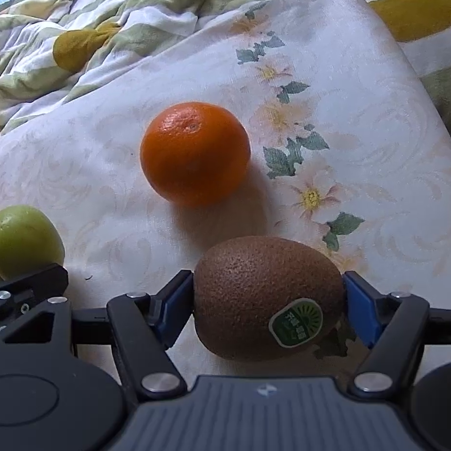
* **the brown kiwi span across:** 52 millimetres
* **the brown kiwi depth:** 113 millimetres
